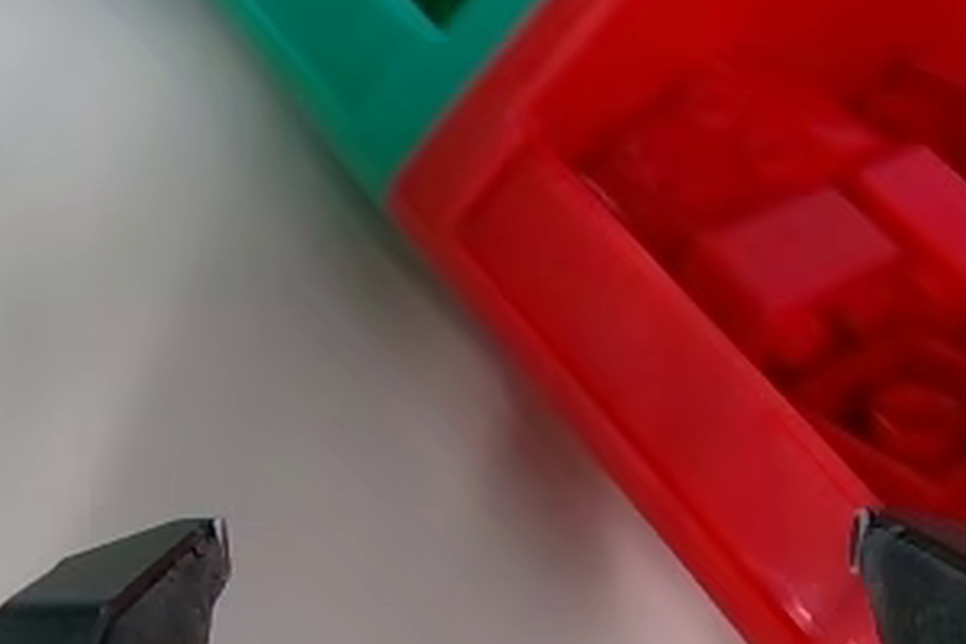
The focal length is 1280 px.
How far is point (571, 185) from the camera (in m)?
0.206
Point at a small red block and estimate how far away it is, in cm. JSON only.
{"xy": [806, 262], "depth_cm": 20.4}
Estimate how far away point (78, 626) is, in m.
0.075
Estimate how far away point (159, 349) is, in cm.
23.1
